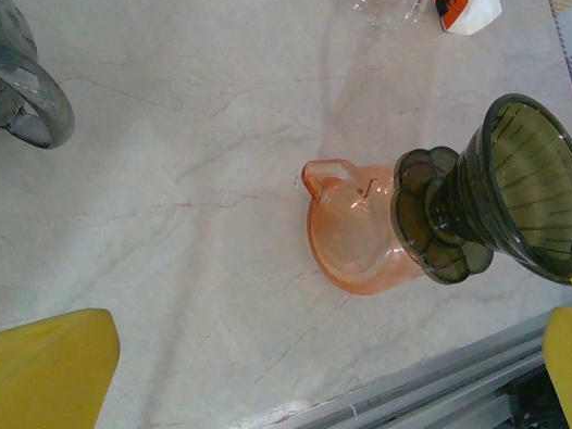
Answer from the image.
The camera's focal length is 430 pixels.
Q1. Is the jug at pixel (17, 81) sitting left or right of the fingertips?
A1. Left.

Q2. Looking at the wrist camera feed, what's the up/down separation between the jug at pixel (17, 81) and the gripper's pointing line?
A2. Go 2.9 centimetres up.

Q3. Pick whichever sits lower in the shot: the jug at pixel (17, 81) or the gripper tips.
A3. The gripper tips are lower in the shot.

